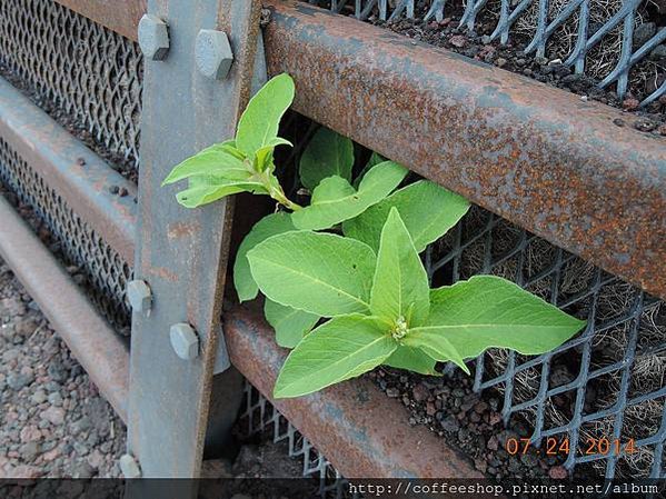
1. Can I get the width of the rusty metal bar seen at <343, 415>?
It's about 5.7 cm across.
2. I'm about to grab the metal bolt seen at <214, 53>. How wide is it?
3.2 cm, roughly.
